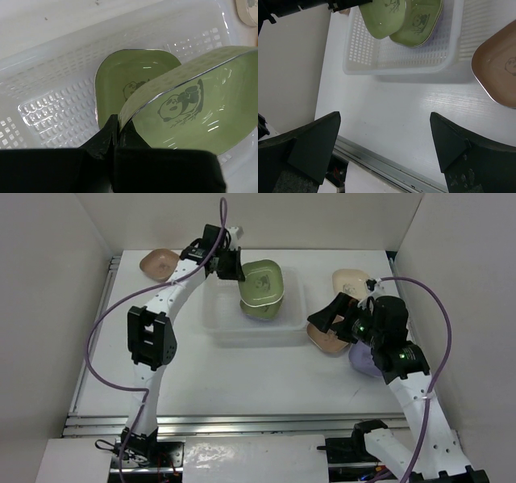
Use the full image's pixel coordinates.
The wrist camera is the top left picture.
Is it the case that the bin at (x=45, y=82) is closer to the camera than the spot at pixel (x=163, y=7)? Return a boolean.
=> False
Range to the spot at pixel (x=162, y=32) (centimeters)?
=> Roughly 27.8 centimetres
What depth would a depth sensor at the camera report for the spot at pixel (x=101, y=152) (centimeters)?
=> Roughly 7.2 centimetres
Along the viewing direction, how far away is the spot at pixel (x=219, y=126) (centimeters)?
=> Roughly 18.8 centimetres
Estimate depth: the spot at pixel (x=151, y=140). In centimeters, please.
=> Roughly 16.7 centimetres
